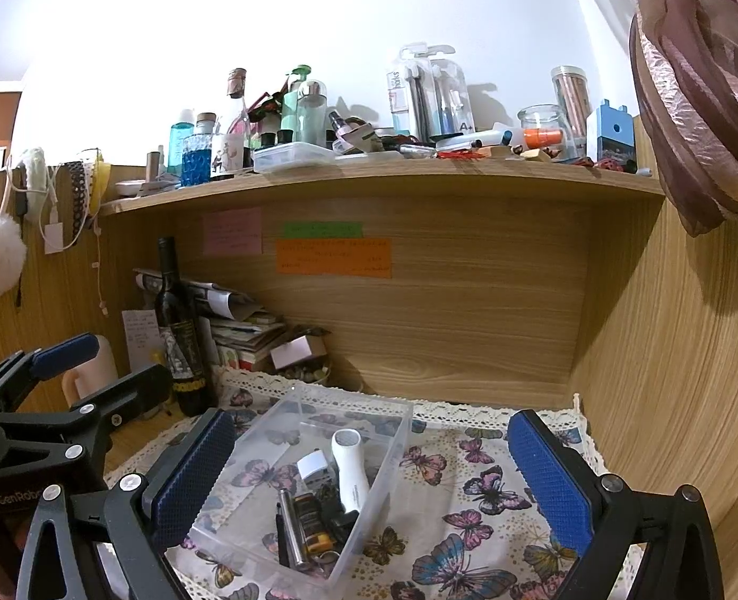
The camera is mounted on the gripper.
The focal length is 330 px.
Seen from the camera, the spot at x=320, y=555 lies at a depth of 9 inches.
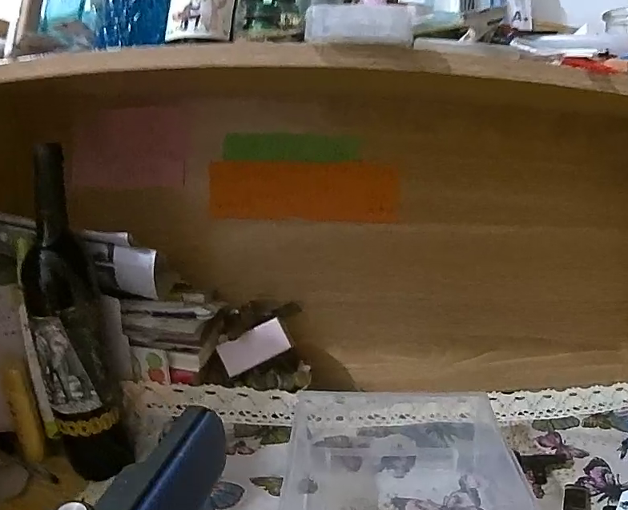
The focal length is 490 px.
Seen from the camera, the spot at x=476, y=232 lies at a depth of 21 inches.
